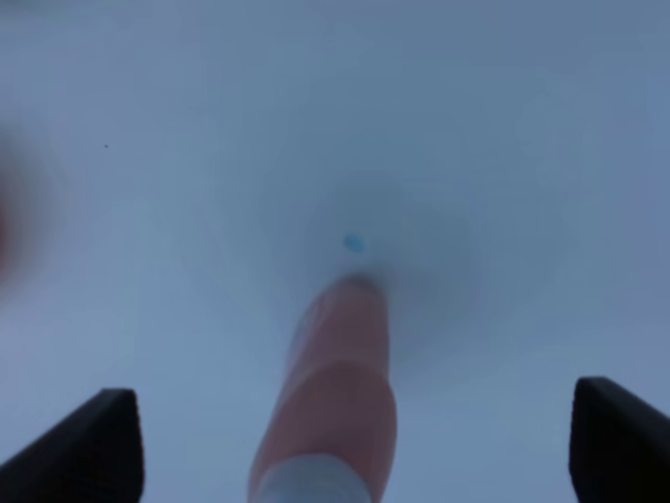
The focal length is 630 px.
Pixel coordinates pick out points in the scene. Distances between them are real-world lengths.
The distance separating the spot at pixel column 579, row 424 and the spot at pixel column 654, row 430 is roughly 0.021 m.
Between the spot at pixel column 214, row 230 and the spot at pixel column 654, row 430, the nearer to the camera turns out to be the spot at pixel column 654, row 430.
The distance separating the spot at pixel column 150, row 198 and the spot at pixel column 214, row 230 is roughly 0.026 m.
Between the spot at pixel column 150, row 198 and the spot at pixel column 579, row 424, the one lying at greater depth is the spot at pixel column 150, row 198.
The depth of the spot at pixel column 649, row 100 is 0.226 m.
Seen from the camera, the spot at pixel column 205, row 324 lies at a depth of 0.245 m.
